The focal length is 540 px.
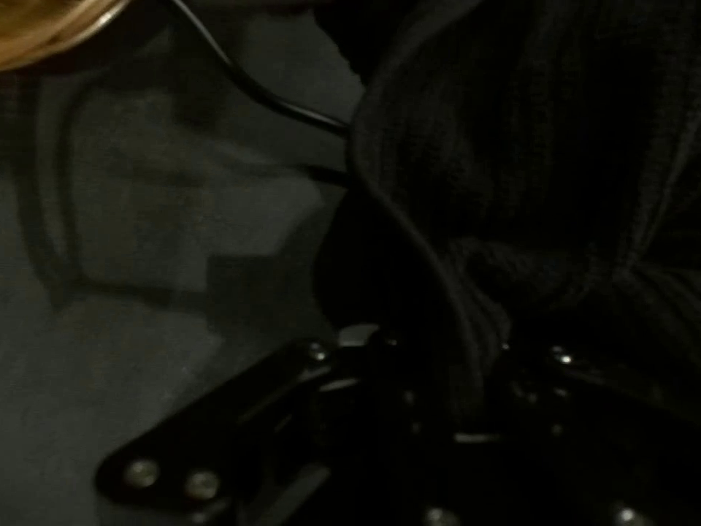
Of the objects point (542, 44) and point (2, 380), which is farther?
point (2, 380)

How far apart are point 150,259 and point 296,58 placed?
94 millimetres

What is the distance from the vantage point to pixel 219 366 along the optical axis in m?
0.20

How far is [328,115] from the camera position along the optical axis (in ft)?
0.64

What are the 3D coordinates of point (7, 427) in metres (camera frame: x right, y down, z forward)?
(-0.140, 0.067, 0.209)

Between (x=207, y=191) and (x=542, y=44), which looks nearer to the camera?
(x=542, y=44)

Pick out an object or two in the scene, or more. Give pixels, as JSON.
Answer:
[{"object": "black ribbed cloth", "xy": [577, 168]}]

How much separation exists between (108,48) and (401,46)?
131 mm

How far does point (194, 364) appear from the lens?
201mm

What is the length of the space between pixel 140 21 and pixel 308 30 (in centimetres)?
6.6

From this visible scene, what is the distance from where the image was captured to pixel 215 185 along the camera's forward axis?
7.85 inches

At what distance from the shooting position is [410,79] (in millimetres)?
135

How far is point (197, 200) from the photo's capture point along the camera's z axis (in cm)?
20.0

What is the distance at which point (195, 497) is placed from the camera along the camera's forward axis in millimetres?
85

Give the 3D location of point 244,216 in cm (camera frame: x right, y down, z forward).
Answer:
(-4.0, -1.7, 19.8)

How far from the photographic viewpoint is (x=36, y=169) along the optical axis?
207mm

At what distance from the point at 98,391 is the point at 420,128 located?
6.30 inches
